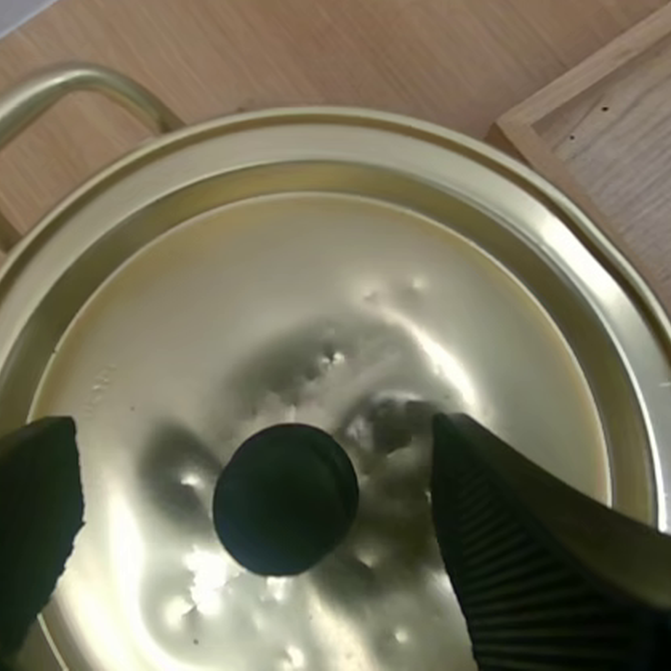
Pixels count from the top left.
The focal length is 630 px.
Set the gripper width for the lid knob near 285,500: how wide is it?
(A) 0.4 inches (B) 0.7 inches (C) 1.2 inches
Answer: C
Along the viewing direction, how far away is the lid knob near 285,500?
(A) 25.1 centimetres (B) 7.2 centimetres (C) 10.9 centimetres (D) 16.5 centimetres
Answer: C
